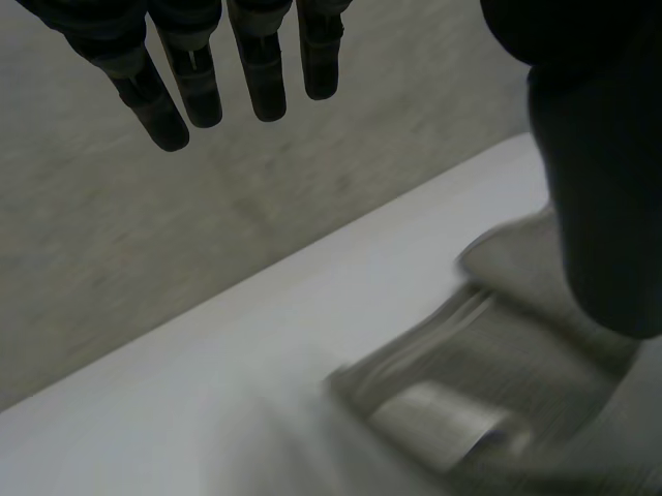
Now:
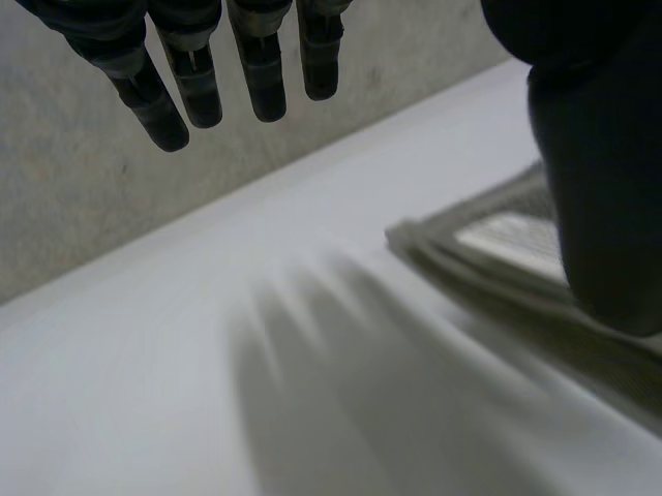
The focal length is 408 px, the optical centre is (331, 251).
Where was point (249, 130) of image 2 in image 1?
[228, 237]
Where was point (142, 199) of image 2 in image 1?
[115, 312]
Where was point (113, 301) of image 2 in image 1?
[98, 438]
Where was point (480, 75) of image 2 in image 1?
[437, 179]
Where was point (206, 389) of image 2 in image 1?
out of view
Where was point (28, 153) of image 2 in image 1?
out of view
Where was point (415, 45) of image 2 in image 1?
[378, 155]
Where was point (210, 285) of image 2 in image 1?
[216, 415]
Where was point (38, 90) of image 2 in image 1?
[13, 208]
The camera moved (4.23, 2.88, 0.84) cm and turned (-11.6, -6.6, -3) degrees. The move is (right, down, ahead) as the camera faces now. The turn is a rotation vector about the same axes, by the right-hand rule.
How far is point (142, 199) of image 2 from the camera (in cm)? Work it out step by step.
Same point in image 1: (115, 312)
Lens distortion: small
With the camera's turn undone = (115, 312) rotated by (11.6, 6.6, 3) degrees = (173, 218)
Parallax in x = 173 - 142 = 31 px
Pixels from centre = 173 - 331 = -158 px
Depth = (focal length * move right - pixels from centre * move ahead) / parallax = (408 * 4.23 - (-158) * 0.84) / 31 = (1725.84 - (-132.72)) / 31 = 1858.56 / 31 = 60.0 cm
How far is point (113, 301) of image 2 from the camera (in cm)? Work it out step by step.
Same point in image 1: (98, 438)
Lens distortion: small
With the camera's turn undone = (98, 438) rotated by (11.6, 6.6, 3) degrees = (163, 329)
Parallax in x = 163 - 113 = 50 px
Pixels from centre = 163 - 331 = -168 px
Depth = (focal length * move right - pixels from centre * move ahead) / parallax = (408 * 4.23 - (-168) * 0.84) / 50 = (1725.84 - (-141.12)) / 50 = 1866.96 / 50 = 37.3 cm
